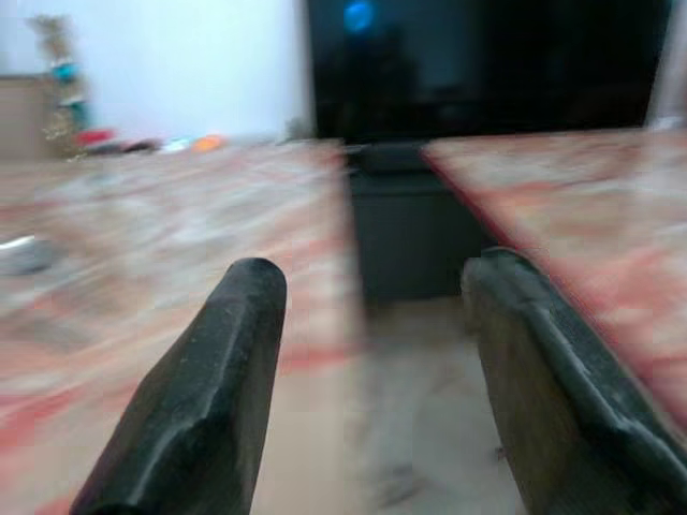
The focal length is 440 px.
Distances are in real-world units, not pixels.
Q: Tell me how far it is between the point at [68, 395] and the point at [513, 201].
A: 452 mm.
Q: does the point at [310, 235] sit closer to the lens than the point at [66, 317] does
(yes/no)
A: No.
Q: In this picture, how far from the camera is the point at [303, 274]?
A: 363 mm.
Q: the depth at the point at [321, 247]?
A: 411 mm.
